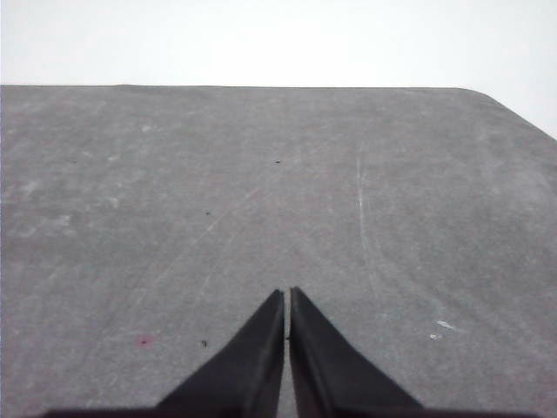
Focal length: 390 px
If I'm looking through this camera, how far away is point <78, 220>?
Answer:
About 34.8 cm
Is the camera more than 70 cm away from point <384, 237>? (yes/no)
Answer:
No
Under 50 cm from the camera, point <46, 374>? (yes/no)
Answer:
Yes
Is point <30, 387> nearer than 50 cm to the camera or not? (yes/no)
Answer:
Yes
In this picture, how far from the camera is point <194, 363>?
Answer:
About 23.3 cm
